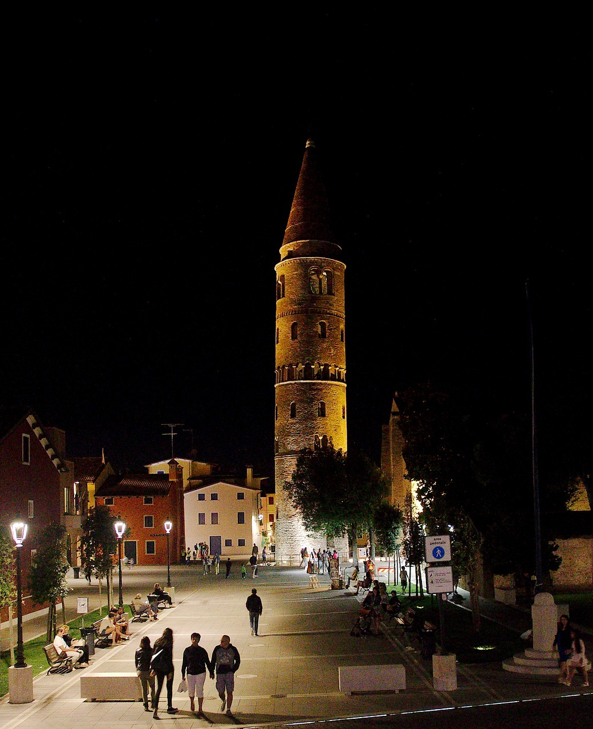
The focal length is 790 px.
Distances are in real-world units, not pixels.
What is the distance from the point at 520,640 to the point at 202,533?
5621cm

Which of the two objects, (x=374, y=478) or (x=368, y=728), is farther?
(x=374, y=478)

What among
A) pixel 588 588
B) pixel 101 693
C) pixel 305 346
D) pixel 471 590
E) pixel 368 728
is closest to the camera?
pixel 368 728

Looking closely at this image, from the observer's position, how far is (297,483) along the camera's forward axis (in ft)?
206

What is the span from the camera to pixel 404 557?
45188 millimetres

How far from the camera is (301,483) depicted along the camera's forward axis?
62688mm

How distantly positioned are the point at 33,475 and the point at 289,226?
1638 inches

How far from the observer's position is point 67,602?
38.7 metres

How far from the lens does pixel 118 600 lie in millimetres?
39000

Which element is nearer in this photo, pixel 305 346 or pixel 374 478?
pixel 374 478

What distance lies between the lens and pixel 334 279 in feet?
232

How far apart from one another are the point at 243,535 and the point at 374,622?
52993 millimetres

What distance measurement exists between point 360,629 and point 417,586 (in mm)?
12257

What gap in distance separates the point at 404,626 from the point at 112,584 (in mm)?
26562

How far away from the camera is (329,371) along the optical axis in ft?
225

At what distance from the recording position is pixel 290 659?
21547 mm

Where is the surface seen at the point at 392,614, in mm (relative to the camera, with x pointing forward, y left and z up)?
(28844, -3530, -9207)

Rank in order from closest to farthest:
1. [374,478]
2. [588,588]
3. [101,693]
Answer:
[101,693], [588,588], [374,478]

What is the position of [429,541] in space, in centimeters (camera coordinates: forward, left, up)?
(1728, -293, -391)

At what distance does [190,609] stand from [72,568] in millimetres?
31720

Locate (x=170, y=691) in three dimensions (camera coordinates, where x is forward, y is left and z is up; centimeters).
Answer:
(1614, 258, -673)

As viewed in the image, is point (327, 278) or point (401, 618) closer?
point (401, 618)

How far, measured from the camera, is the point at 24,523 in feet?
61.6
